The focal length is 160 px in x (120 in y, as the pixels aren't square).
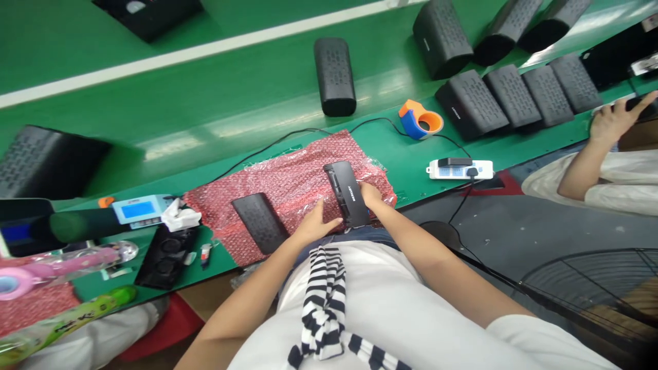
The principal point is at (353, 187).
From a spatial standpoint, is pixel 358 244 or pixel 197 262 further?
pixel 197 262

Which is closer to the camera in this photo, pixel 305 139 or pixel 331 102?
pixel 331 102

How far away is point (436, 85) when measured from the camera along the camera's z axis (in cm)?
47.4

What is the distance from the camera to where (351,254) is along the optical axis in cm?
31.6

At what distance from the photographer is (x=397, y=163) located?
520mm

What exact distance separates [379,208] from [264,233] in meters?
0.338

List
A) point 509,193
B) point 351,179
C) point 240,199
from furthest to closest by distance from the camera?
point 509,193
point 240,199
point 351,179

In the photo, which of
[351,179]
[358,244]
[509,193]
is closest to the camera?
[358,244]

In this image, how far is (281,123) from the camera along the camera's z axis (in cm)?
49.3

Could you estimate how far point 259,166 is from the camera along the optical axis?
482mm

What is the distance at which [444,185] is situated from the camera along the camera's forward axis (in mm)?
535

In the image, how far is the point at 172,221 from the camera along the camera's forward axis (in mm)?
424

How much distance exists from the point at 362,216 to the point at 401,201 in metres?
0.173

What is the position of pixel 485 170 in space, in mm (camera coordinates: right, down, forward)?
(420, -72, 515)

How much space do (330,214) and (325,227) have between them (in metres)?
0.136

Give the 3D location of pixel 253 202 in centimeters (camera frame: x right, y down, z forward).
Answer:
(-28.4, 5.7, 46.1)

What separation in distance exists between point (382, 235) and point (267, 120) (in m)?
0.558

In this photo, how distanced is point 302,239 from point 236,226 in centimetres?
28.9

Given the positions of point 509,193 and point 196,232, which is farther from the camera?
point 509,193

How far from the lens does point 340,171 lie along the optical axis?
1.318 ft

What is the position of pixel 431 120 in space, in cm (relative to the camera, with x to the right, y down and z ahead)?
(23.7, -27.0, 49.5)

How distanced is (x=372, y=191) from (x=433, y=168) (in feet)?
0.774

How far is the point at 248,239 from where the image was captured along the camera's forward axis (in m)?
0.486
